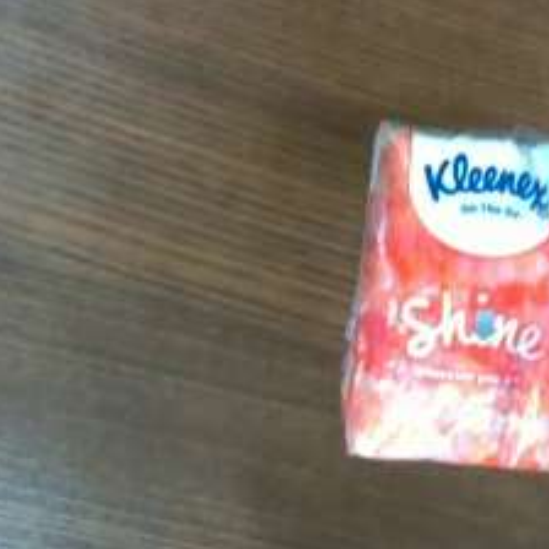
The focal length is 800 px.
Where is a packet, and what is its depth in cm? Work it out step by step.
Location: (466, 329)
Endpoints: (451, 462), (492, 134)
Span in the image = √((492 − 451)² + (462 − 134)²) = 331 px
Physical span ≈ 7.3 cm
Depth = focal length × physical span / span in the image = 800 × 7.3 / 331 = 17.6 cm
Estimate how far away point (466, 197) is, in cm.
17.0
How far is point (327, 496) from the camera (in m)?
0.22
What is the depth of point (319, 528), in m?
0.22
